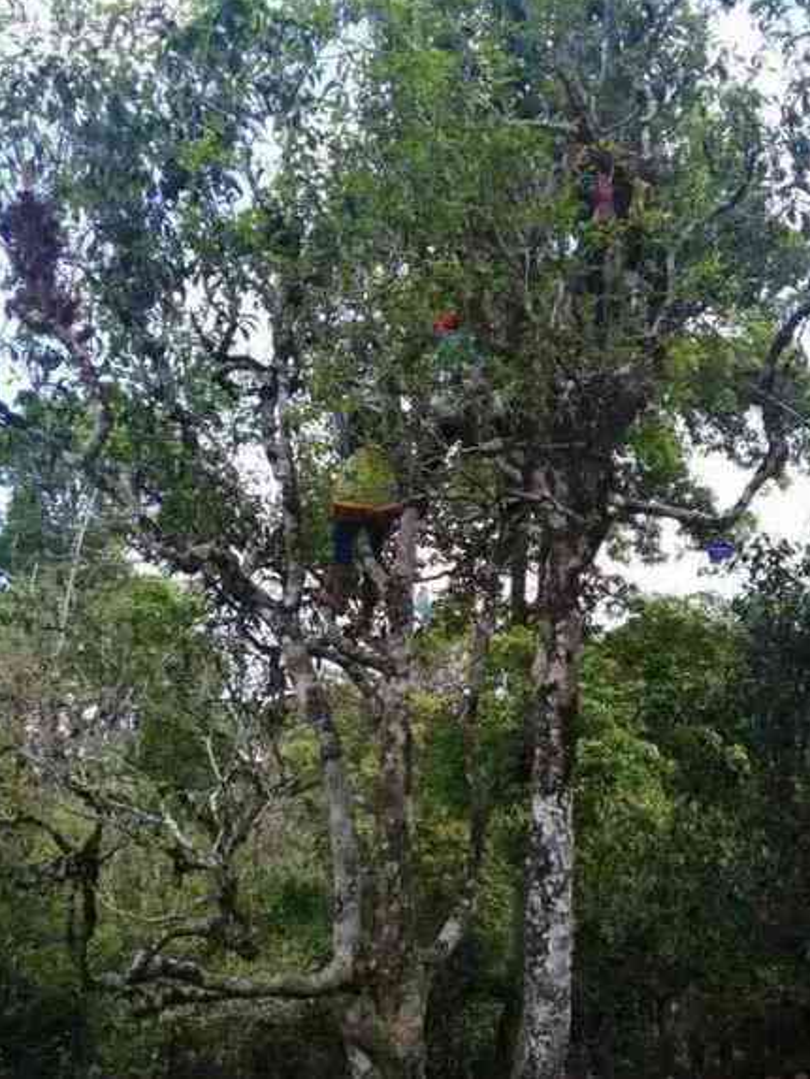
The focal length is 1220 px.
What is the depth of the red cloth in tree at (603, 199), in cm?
990.6
